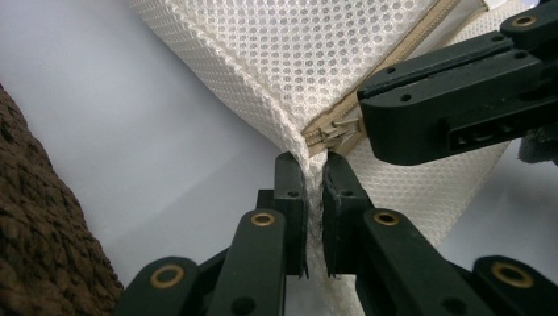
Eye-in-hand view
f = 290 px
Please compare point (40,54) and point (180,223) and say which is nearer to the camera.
point (180,223)

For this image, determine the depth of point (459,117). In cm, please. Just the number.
6.7

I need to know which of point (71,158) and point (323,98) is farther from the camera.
point (71,158)

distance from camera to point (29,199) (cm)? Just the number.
8.0

